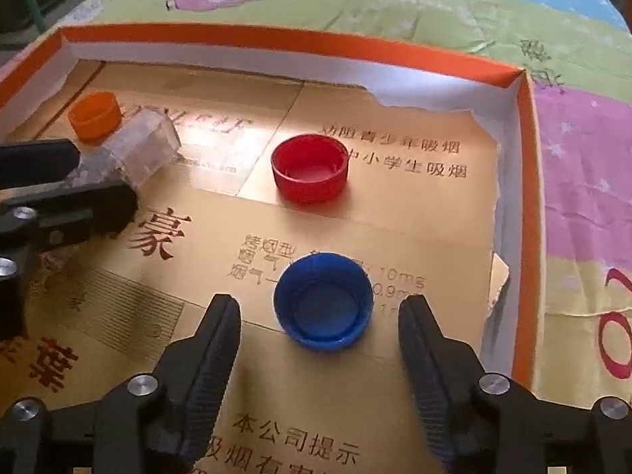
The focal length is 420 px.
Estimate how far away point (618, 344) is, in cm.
12.3
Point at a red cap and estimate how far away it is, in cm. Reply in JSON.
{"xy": [310, 168], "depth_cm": 17.1}
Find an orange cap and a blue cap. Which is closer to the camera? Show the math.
Orange cap: at (96, 115), depth ≈ 20.6 cm
Blue cap: at (324, 300), depth ≈ 13.0 cm
Compare the depths: 13.0 < 20.6
Closer: blue cap
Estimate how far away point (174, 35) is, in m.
0.22
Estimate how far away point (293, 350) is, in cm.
12.8
